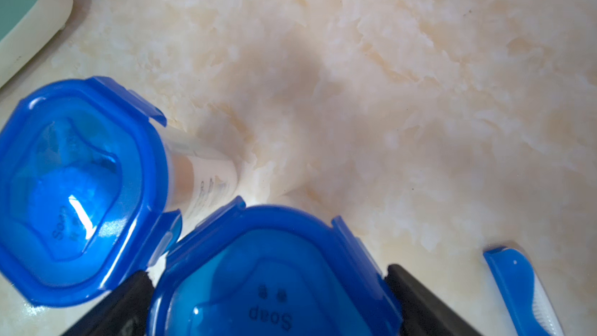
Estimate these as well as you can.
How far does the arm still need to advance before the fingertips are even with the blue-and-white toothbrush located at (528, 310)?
About 2.1 in, forward only.
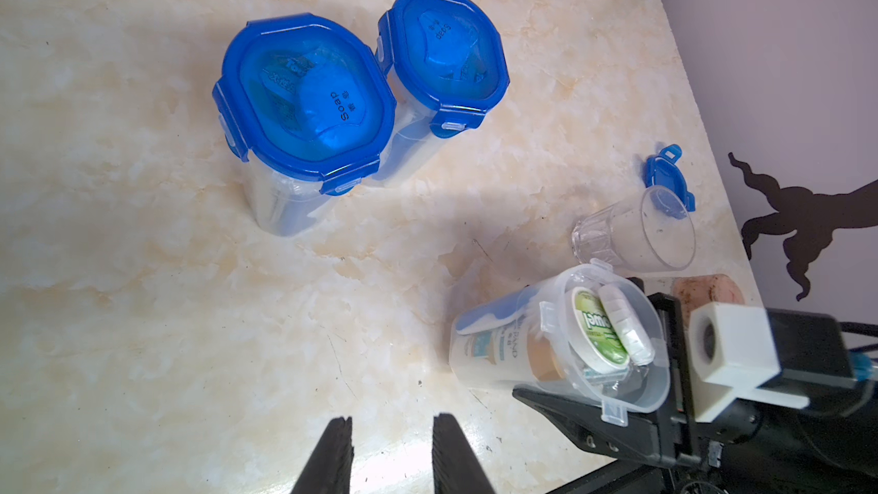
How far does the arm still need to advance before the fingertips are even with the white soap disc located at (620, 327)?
About 3.7 in, forward only.
